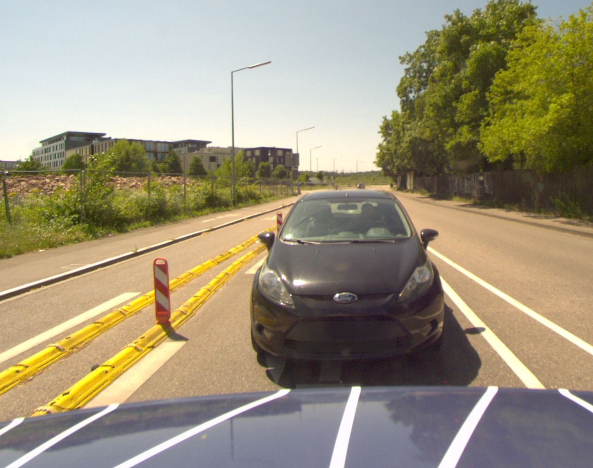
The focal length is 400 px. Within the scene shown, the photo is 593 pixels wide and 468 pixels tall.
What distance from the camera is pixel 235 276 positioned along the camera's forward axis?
25.0ft

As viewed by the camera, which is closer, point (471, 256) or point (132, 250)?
point (471, 256)

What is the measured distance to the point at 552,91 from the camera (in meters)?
12.7

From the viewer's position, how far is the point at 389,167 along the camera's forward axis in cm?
6297

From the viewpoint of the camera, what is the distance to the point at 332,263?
3.73m

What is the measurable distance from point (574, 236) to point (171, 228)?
45.2 feet

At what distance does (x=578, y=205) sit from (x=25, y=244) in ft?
57.8

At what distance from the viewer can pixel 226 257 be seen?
9.97 metres

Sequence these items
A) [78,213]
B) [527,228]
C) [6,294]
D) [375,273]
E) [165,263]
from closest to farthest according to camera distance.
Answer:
[375,273] → [6,294] → [165,263] → [78,213] → [527,228]

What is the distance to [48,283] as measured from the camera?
7788 millimetres

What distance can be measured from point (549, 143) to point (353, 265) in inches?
541

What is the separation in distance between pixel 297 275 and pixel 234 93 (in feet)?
75.1

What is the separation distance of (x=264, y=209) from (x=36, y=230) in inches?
541

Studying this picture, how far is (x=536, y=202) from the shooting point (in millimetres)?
17713

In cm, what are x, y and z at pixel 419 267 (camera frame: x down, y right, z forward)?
(30, 115, 364)

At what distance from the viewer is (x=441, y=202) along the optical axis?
88.5 ft

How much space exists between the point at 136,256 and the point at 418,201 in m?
26.1

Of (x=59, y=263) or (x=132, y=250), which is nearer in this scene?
(x=59, y=263)

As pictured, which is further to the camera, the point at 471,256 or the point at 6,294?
the point at 471,256

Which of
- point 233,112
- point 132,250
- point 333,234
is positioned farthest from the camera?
point 233,112

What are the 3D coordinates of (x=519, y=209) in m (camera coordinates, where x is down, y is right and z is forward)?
(-1.16, 11.29, 18.83)

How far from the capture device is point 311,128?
51940mm

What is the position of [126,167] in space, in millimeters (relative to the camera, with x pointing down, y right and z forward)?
(-10772, -25995, 67599)
